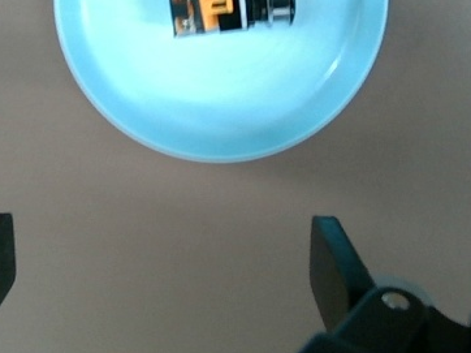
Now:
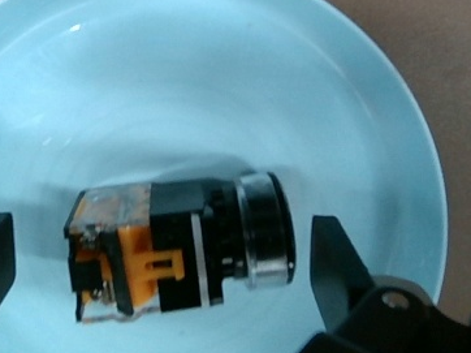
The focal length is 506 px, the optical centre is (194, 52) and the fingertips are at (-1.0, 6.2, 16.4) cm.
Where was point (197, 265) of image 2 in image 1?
[240, 5]
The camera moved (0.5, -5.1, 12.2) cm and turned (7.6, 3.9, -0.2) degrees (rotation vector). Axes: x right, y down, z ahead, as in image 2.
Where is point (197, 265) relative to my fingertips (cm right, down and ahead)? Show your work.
Match in image 1: (240, 5)
Lens distortion: small
Without the rotation = (240, 5) rotated by (-7.6, -3.9, 0.2) degrees = (205, 72)
Shift in y = 72 − 265 = -193 px
Pixels from centre = 72 − 52 = 20 px
Depth = (focal length × move down − pixels from centre × move ahead) ÷ shift = (506 × (-5.1) − 20 × 12.2) ÷ (-193) = (-2580.6 − 244) ÷ (-193) = -2824.6 ÷ (-193) = 14.6 cm
Right of the camera = (x − centre x) × depth ÷ focal length = (197 − 194) × 14.6 ÷ 506 = 0.1 cm
Down from the camera = (y − centre y) × depth ÷ focal length = (265 − 52) × 14.6 ÷ 506 = 6.1 cm
Offset = (right, down, depth) − fingertips = (0.1, 6.1, 14.6) − (-1.0, 6.2, 16.4) = (1.1, -0.1, -1.8) cm
Between the fingers? yes
